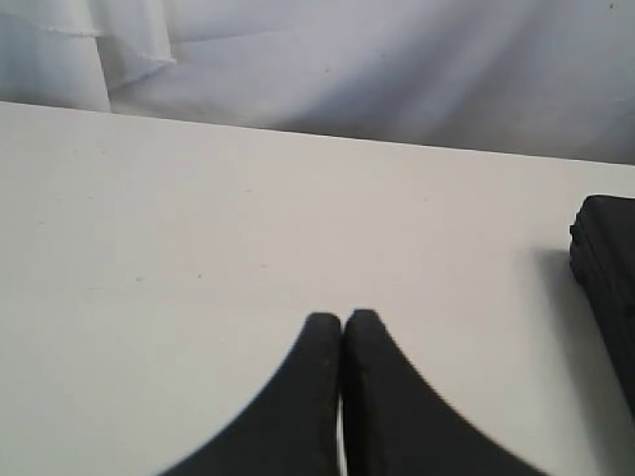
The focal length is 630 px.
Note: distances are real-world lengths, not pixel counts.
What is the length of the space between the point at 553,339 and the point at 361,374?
370 mm

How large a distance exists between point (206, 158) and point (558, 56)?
0.479 metres

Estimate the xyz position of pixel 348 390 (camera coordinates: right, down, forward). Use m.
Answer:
(0.005, 0.024, 0.099)

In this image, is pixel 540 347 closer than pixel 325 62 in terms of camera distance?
Yes

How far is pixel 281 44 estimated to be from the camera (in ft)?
2.637

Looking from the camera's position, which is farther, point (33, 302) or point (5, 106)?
point (5, 106)

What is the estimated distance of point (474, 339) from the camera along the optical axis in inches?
16.58

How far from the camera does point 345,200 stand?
1.878ft

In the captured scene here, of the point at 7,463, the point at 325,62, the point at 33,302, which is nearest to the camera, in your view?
the point at 7,463

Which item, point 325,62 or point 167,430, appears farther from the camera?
point 325,62

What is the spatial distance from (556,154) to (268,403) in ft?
2.856

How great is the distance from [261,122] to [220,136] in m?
0.187

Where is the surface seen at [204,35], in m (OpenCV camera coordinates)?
(-0.146, -0.261, 0.810)

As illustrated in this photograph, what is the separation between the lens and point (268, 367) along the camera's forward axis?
15.34 inches

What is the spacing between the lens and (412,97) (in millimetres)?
828

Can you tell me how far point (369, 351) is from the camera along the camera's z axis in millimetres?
99

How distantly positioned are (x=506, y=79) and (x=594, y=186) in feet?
0.817

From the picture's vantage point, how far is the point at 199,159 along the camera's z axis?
0.626 meters

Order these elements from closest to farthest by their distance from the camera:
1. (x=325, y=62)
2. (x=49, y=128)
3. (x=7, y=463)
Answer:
(x=7, y=463), (x=49, y=128), (x=325, y=62)

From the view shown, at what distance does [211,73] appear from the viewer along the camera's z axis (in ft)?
2.732

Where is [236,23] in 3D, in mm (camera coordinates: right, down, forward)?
(-103, -273, 798)

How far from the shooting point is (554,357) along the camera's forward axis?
411mm

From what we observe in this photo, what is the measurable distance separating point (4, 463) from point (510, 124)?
28.36 inches
